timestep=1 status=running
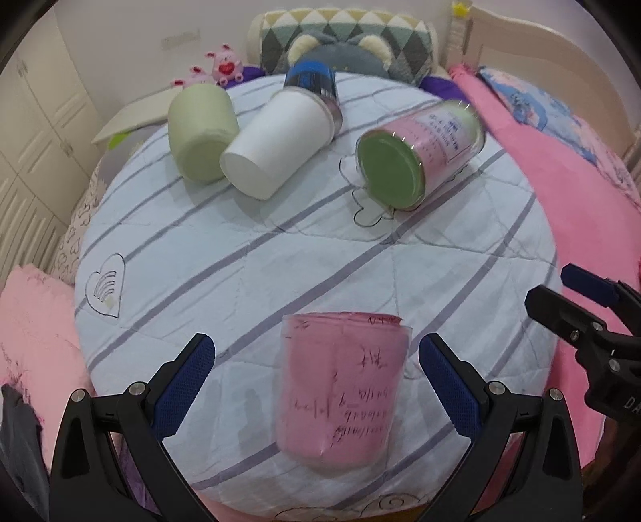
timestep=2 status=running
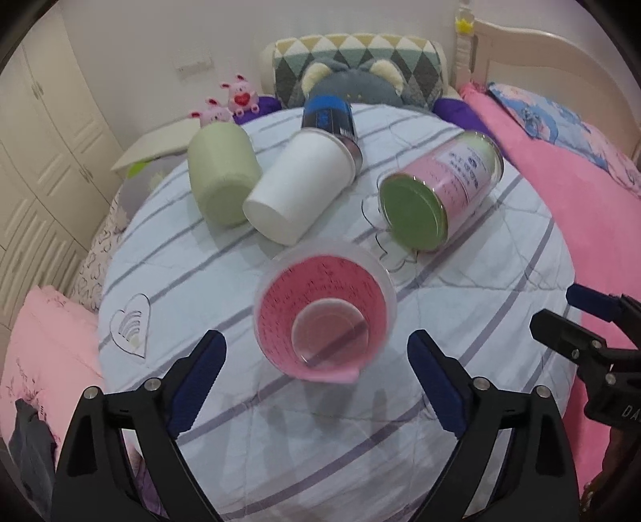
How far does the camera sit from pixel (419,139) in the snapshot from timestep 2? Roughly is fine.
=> 280 mm from the camera.
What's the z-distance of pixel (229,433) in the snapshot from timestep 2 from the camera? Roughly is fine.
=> Its depth is about 131 mm.
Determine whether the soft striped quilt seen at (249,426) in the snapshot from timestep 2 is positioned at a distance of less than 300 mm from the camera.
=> Yes
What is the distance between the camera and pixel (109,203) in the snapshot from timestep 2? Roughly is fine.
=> Depth: 1333 mm.
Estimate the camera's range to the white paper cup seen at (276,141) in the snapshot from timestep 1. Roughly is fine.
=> I'd say 169 mm.
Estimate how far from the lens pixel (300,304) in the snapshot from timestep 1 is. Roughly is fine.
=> Depth: 160 mm.
